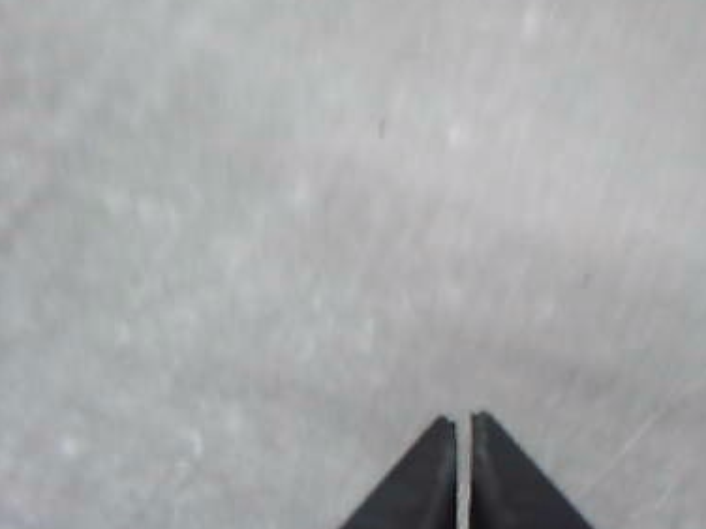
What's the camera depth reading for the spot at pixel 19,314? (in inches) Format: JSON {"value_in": 16.2}
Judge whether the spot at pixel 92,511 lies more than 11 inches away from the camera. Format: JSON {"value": true}
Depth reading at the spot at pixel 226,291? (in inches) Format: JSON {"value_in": 16.2}
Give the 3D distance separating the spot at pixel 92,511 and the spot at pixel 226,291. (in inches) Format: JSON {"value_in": 4.3}
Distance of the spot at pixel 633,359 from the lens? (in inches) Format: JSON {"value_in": 15.0}
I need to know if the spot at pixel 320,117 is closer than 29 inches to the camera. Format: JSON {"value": true}
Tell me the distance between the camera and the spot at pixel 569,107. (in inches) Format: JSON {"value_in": 17.7}
